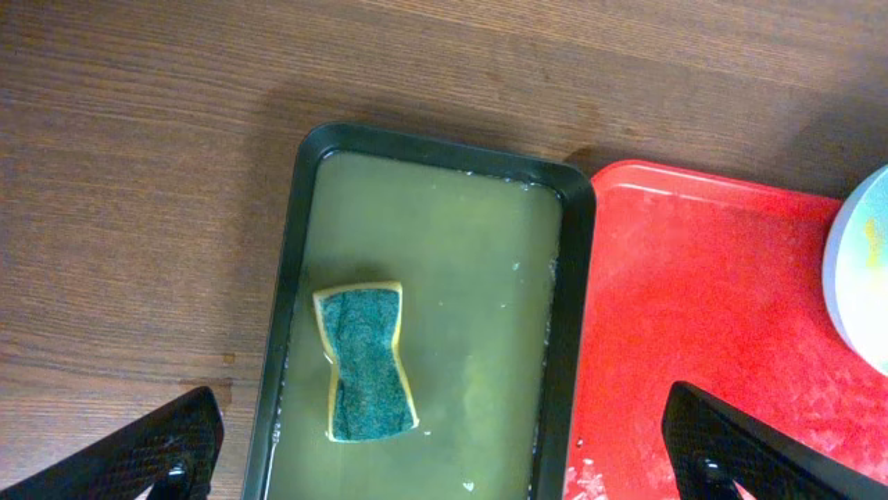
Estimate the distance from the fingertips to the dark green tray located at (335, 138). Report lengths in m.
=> The dark green tray located at (335, 138) lies roughly 0.225 metres from the fingertips.
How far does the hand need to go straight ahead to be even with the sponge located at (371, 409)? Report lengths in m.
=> Only counting the approach direction, the sponge located at (371, 409) is forward of the fingertip plane by 0.128 metres.
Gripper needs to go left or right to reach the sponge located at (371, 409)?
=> With the gripper as reference, the sponge located at (371, 409) sits to the left.
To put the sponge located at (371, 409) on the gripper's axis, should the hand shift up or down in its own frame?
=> To aim directly at the sponge located at (371, 409), the end effector must shift, in its own frame, down.
